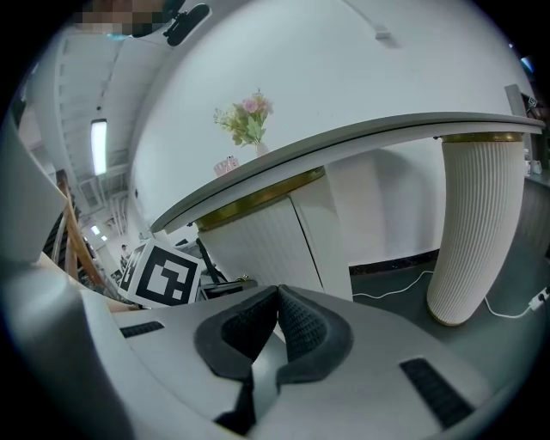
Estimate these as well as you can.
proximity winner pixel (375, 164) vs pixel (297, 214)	pixel (297, 214)
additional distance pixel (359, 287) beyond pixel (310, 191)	42 cm
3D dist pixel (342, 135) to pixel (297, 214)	15 cm
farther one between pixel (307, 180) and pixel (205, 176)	pixel (205, 176)
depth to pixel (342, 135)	9 cm
